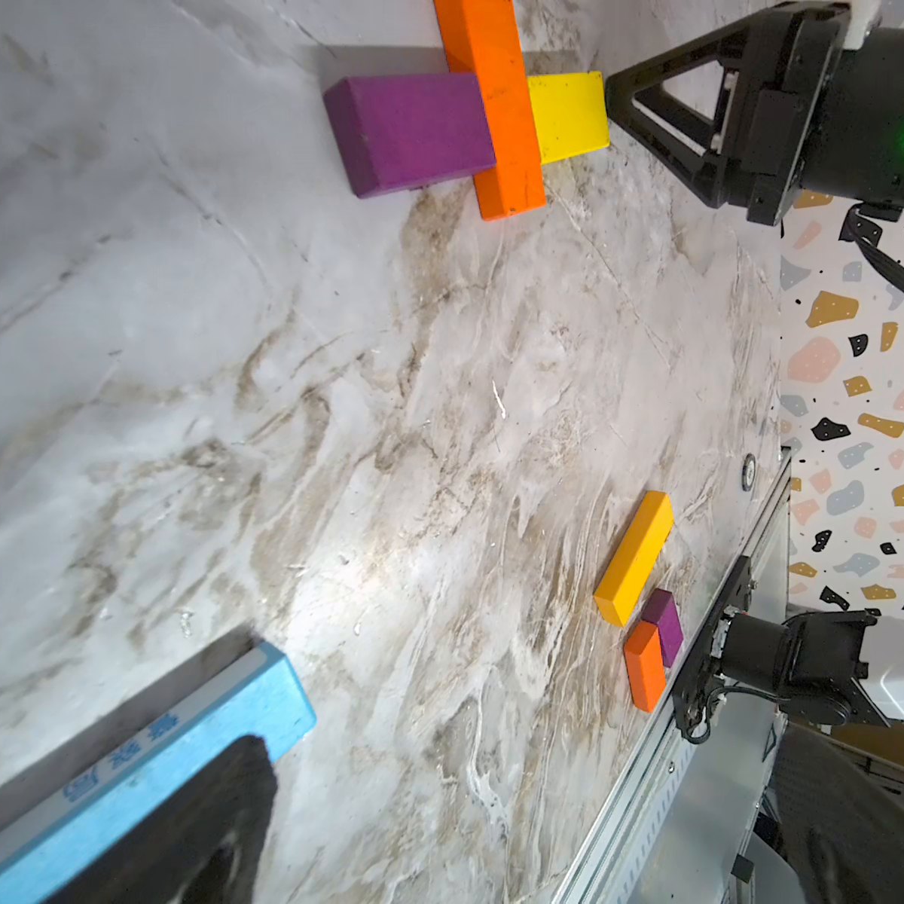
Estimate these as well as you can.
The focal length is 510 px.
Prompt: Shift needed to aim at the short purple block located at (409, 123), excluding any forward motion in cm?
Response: Slide 3.7cm to the left and 10.7cm up.

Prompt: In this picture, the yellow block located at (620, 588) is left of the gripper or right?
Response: Going by the photo, right.

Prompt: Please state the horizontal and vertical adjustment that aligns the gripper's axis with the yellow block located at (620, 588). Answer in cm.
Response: Move the gripper 6.2cm to the right and 12.1cm down.

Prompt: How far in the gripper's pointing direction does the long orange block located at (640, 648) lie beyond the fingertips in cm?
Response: I'd say 21.0cm.

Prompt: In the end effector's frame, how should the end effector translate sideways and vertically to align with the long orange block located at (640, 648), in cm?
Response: It's 8.5cm to the right and 18.6cm down.

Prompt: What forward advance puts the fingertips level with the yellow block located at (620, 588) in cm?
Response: Roughly 19.3cm ahead of the tips.

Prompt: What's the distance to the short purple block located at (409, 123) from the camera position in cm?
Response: About 16.6cm from the camera.

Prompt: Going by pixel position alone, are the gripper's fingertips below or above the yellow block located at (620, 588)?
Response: In the frame, the gripper's fingertips are below the yellow block located at (620, 588).

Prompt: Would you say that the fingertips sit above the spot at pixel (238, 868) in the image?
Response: Yes.

